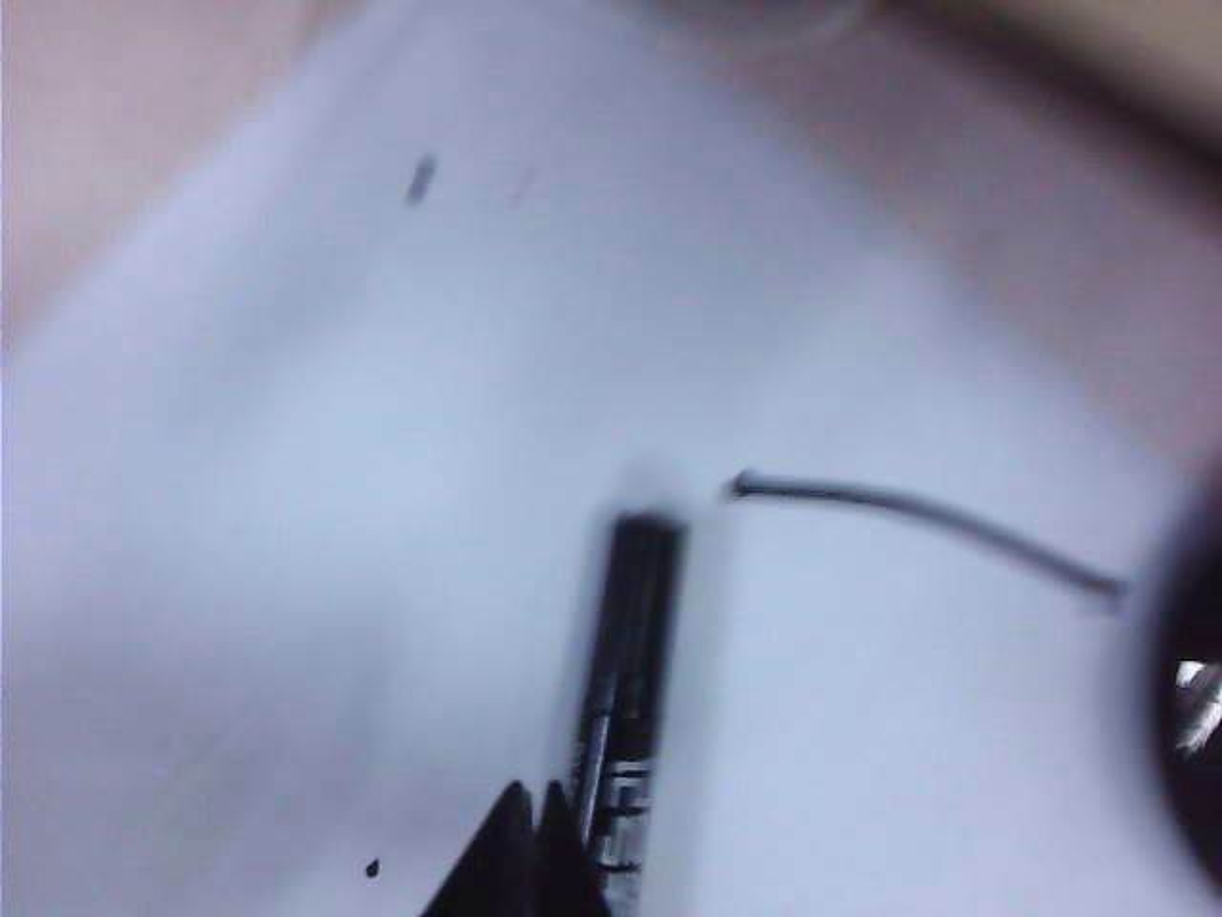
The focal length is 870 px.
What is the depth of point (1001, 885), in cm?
17.7
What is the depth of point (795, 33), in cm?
19.5
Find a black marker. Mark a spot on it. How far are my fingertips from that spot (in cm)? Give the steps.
Where the fingertips would meet: at (540, 794), depth: about 9.6 cm
Black marker: at (621, 711), depth: about 17.0 cm
Ahead = object depth - fingertip depth = 17.0 - 9.6 = 7.4 cm
Right of the fingertips: about 0.9 cm
Down from the fingertips: about 1.3 cm
Straight-line distance = sqrt(ahead^2 + right^2 + down^2) = sqrt(7.4^2 + 0.9^2 + 1.3^2) = 7.6 cm
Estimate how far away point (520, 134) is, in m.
0.196
